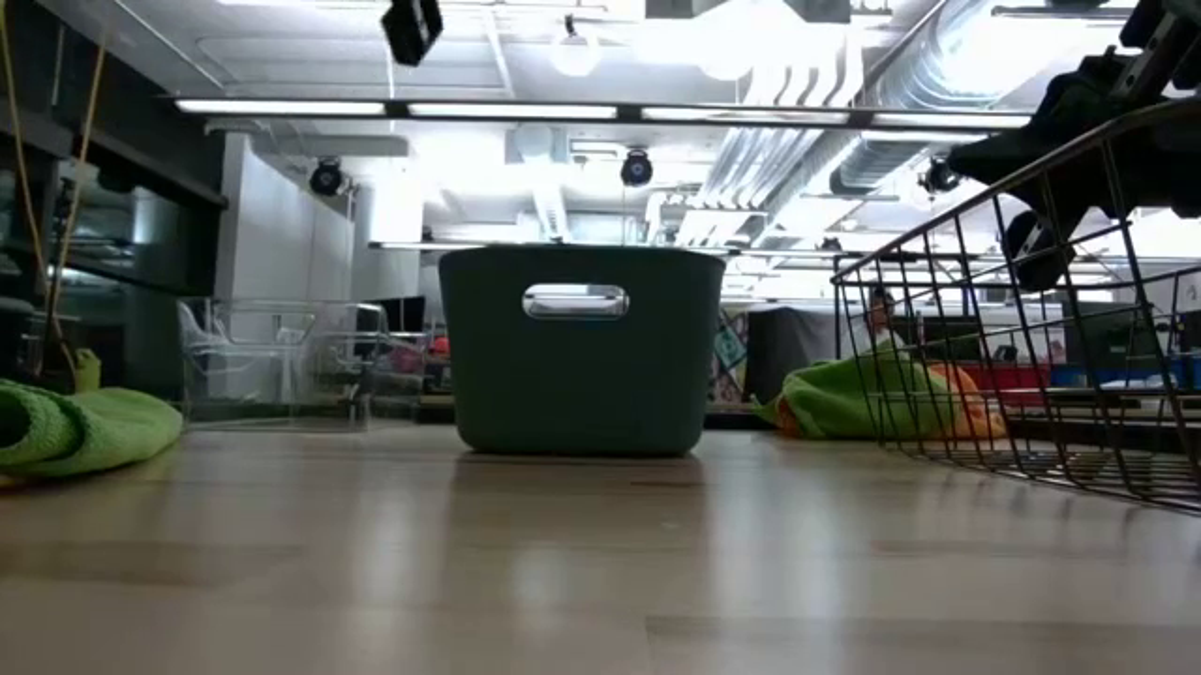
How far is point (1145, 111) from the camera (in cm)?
34.8
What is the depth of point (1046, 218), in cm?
39.1
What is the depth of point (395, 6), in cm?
44.0
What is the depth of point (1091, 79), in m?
0.396
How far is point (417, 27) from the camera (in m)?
0.457
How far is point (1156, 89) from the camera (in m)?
0.339
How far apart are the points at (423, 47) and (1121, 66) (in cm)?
46.7
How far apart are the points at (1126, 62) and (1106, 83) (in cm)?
1.6
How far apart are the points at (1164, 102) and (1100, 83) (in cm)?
3.6
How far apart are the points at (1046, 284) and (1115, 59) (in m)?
0.143
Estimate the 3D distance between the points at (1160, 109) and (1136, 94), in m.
0.040
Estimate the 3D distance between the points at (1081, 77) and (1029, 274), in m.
0.130
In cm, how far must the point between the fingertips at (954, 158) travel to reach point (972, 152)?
1.0
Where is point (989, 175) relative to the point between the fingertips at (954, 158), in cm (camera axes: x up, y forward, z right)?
-1.3, -0.7, 1.8
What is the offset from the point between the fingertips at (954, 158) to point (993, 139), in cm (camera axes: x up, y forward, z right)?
1.0, -0.6, 2.1
